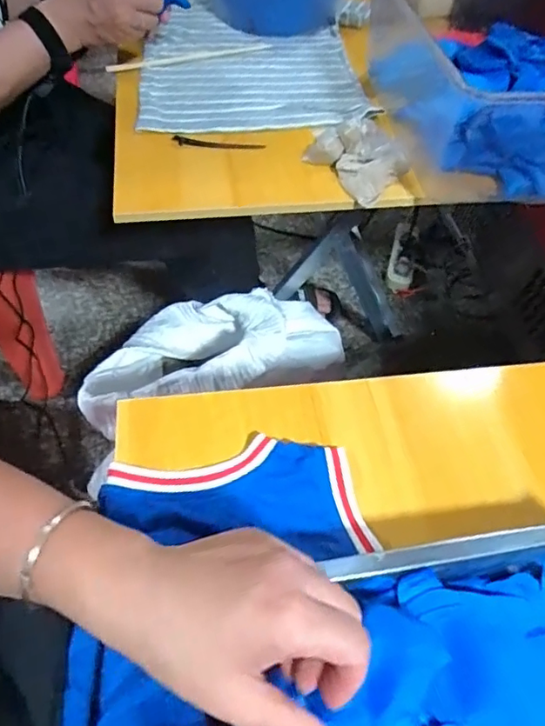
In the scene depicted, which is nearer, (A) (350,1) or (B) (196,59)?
(B) (196,59)

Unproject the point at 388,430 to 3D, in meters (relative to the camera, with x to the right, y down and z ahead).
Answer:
(0.093, 0.051, 0.453)

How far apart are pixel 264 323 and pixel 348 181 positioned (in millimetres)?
286

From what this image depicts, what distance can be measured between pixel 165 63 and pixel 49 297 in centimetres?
62.7

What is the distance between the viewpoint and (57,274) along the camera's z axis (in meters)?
1.16

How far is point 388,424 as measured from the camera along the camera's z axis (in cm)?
45.6

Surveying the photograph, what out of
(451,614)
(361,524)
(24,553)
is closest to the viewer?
(24,553)

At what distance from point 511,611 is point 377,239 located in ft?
3.62

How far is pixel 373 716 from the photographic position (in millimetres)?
303

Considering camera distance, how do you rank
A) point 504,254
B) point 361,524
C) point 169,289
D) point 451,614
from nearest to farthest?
point 451,614
point 361,524
point 169,289
point 504,254

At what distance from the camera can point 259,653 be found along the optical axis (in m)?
0.27

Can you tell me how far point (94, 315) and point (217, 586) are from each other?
0.96m

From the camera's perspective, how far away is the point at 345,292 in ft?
4.01

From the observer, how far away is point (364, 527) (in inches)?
15.93

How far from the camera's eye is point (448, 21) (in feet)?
2.96

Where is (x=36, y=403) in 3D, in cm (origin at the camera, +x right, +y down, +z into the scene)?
(-44.7, 7.2, 101.0)

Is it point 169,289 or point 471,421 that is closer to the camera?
point 471,421

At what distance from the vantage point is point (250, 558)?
0.934ft

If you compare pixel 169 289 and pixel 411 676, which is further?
pixel 169 289

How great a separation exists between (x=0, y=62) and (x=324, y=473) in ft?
1.90

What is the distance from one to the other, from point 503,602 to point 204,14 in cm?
84.6

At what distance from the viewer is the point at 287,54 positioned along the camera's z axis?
2.360 ft

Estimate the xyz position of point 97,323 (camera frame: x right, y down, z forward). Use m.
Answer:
(-0.378, -0.090, 1.128)
